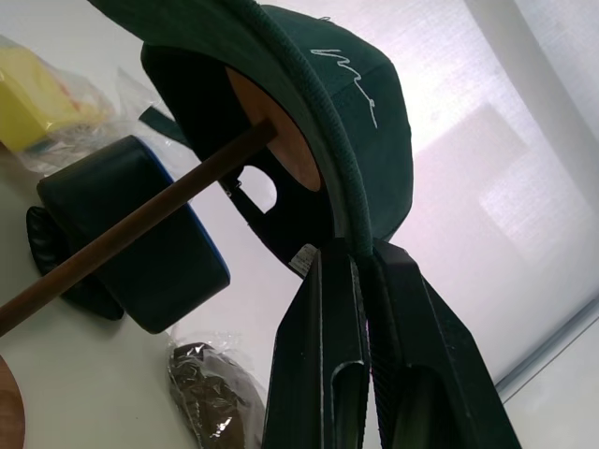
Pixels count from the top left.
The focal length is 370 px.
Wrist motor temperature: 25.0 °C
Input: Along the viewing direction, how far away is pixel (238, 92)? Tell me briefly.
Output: Along the camera's viewing axis, pixel (238, 92) is 19.8 centimetres out.
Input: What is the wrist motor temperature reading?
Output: 25.0 °C
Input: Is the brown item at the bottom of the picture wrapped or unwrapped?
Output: Wrapped in clear plastic
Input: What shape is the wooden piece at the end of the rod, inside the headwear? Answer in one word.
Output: Round
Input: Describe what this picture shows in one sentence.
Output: A gripper is at the brim of a dark green cap that sits on a wooden stand, with a dark case and some plastic-wrapped items on a white surface nearby.
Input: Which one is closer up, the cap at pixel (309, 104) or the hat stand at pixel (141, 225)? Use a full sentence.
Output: In the comparison between the cap at pixel (309, 104) and the hat stand at pixel (141, 225), the closer to the camera is the cap.
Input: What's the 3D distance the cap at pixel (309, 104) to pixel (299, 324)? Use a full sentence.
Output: Taking depth into account, the cap at pixel (309, 104) and pixel (299, 324) are 4.5 centimetres apart.
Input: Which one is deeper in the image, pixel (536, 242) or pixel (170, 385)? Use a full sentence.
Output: In this photo, of pixel (170, 385) and pixel (536, 242), the more distant one is pixel (536, 242).
